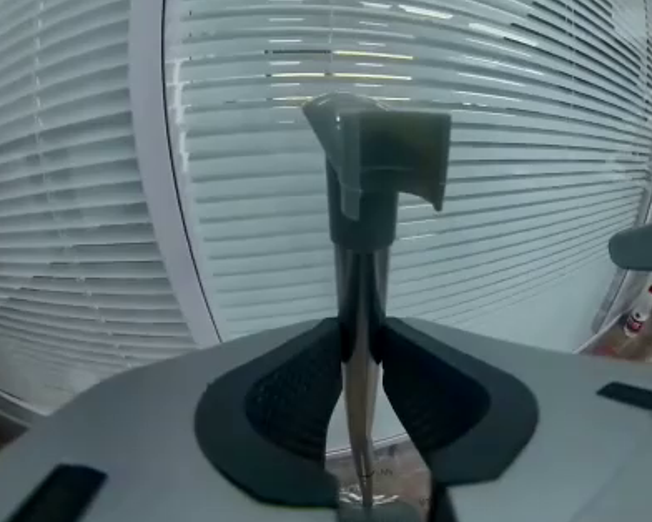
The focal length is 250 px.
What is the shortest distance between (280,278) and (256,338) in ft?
0.673

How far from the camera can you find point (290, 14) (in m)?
0.158

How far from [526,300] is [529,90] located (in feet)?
1.243

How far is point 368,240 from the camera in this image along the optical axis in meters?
0.087

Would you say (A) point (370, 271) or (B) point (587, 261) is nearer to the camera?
(A) point (370, 271)

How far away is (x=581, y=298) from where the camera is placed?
1.534 ft

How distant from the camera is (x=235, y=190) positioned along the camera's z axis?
0.781ft

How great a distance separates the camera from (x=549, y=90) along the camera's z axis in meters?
0.207

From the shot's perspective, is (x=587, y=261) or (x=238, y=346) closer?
(x=238, y=346)

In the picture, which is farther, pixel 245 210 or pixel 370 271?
pixel 245 210

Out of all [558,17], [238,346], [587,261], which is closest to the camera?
[238,346]

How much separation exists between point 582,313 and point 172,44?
39.52 inches

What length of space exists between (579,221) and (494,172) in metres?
0.282

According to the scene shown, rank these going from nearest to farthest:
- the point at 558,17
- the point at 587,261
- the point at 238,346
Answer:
1. the point at 238,346
2. the point at 558,17
3. the point at 587,261

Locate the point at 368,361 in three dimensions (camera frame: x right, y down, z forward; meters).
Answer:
(0.018, 0.046, 0.113)

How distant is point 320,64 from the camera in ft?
0.608

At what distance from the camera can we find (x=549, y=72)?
7.61 inches

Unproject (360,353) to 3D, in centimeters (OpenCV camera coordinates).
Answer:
(1.4, 4.1, 11.1)

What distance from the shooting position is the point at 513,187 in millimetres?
277

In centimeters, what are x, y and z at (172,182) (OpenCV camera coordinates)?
(-15.4, -7.0, 22.5)

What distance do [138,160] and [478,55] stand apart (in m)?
0.381

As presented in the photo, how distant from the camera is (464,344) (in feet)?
0.255

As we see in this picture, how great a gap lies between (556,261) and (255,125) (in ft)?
1.809
